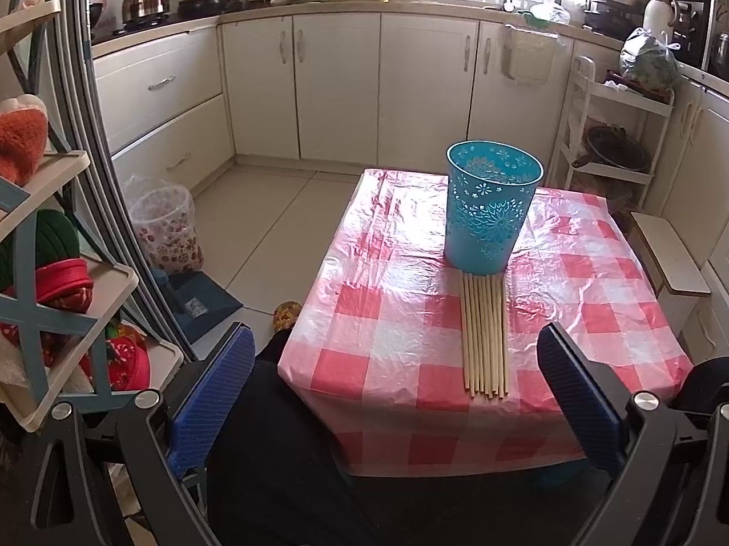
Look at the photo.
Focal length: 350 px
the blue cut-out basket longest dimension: 195 millimetres
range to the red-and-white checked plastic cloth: 371 millimetres
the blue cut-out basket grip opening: 108 millimetres
